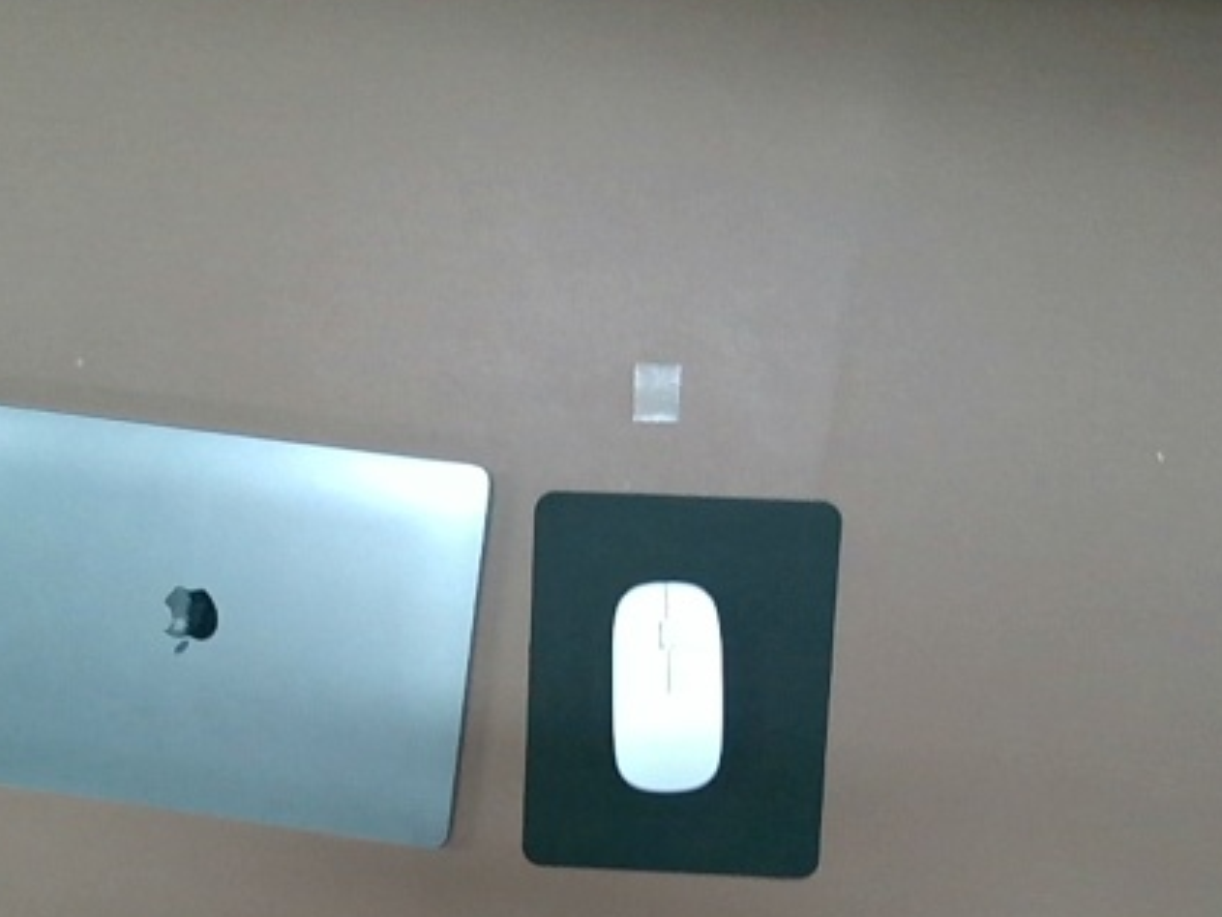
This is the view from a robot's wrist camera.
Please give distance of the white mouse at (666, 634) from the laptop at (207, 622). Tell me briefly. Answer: roughly 250 millimetres
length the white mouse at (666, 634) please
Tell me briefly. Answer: Around 116 millimetres, longest side.
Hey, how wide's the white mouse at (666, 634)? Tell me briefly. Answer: My estimate is 58 millimetres.
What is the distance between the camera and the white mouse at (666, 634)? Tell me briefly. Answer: I'd say 609 millimetres.
